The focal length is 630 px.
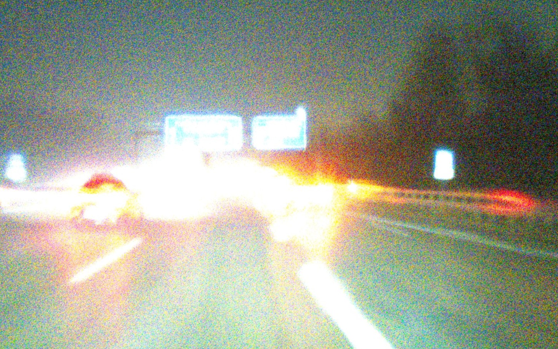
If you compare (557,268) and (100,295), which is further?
(557,268)

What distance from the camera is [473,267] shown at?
11811mm

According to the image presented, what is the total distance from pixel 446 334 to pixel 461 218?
26144 millimetres

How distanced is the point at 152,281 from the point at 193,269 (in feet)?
5.36

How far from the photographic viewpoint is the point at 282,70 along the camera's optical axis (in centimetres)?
7707

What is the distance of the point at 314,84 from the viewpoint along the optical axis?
253 ft

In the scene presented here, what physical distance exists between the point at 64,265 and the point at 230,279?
3.38 m

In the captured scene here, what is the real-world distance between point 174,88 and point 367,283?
69.2 metres

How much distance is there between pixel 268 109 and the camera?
7740 cm

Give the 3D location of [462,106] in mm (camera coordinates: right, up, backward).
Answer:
(9150, 3219, -31440)

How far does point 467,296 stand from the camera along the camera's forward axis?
8604 mm

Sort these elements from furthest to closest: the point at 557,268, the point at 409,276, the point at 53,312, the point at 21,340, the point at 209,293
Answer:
1. the point at 557,268
2. the point at 409,276
3. the point at 209,293
4. the point at 53,312
5. the point at 21,340

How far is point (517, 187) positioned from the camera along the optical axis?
3277cm

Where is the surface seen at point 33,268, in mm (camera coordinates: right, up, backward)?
(-4244, -1551, -10733)

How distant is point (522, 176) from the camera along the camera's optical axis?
107 feet

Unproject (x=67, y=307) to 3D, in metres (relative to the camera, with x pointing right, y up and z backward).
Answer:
(-2.55, -1.52, -7.49)

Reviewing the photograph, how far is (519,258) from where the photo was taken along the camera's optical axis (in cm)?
1334

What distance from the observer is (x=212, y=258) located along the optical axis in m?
12.5

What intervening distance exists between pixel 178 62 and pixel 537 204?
59977 millimetres

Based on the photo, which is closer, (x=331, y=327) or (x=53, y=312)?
(x=331, y=327)

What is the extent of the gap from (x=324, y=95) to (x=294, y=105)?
3.93 m

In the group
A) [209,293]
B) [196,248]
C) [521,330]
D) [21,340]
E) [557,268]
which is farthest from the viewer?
[196,248]

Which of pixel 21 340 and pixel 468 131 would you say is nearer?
pixel 21 340
